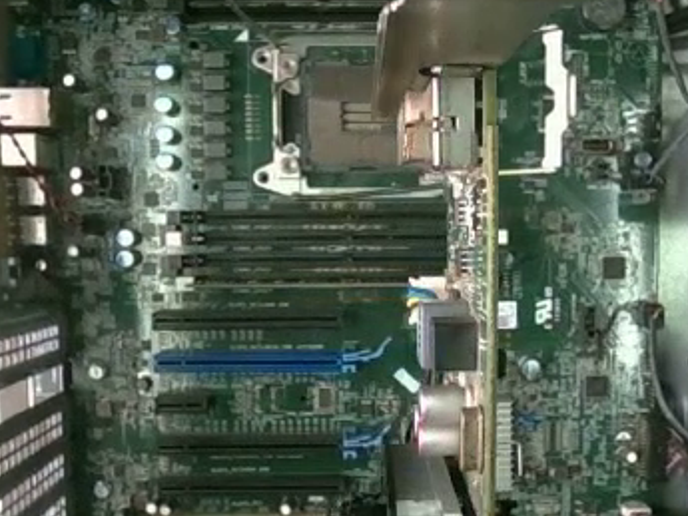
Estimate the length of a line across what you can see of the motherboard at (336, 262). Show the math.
Actual span ≈ 28.5 cm
Edges: (65, 268), (653, 256)
Span in pixels = √((653 - 65)² + (268 - 256)²) = 588 px
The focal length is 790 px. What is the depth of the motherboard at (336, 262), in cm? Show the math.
Depth = focal length × actual span / span in pixels = 790 × 28.5 / 588 = 38.3 cm
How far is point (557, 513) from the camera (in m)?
0.390
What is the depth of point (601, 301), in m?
0.383
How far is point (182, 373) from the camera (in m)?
0.381
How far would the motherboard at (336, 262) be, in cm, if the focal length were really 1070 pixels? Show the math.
Depth = focal length × actual span / span in pixels = 1070 × 28.5 / 588 = 51.9 cm
